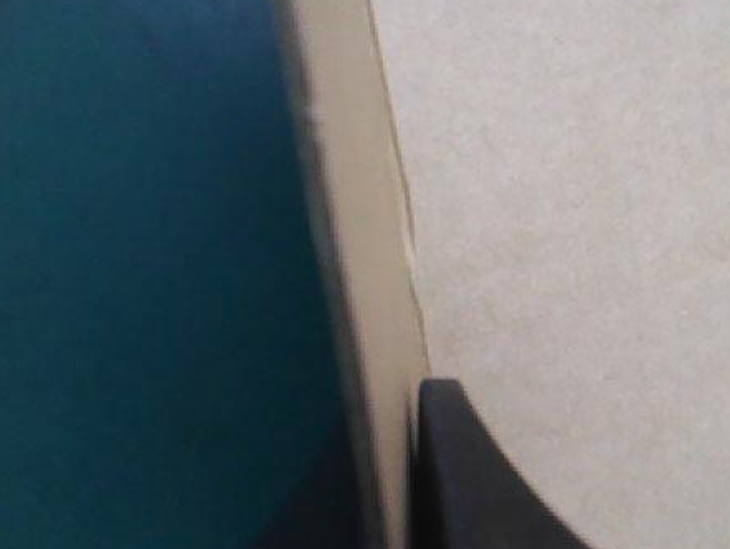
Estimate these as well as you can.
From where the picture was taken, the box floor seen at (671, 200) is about 204 mm away.
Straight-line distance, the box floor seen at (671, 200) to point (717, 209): 12 mm.
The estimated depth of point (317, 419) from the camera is 219 mm.
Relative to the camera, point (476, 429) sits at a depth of 100 mm.
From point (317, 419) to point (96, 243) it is 72 mm.
